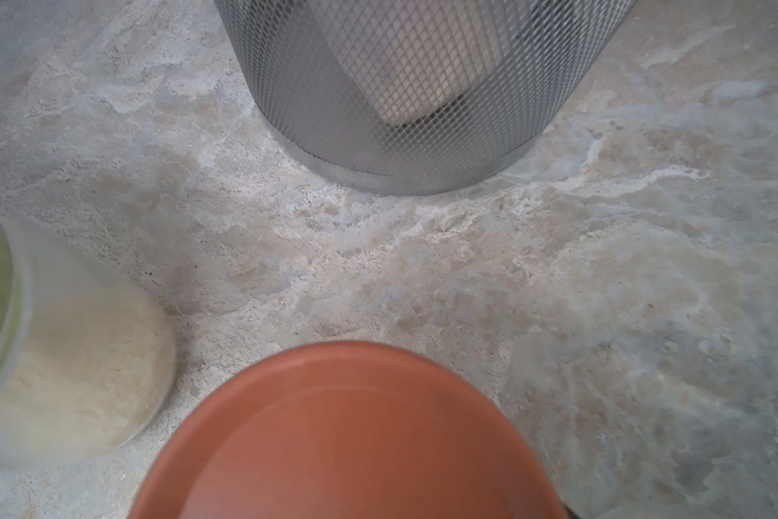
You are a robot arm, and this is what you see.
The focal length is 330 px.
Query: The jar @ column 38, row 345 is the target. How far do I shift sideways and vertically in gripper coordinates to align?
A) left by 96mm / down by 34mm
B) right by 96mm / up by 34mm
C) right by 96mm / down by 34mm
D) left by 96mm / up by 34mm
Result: D)
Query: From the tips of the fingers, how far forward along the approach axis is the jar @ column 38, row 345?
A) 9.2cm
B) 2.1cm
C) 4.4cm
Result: B)
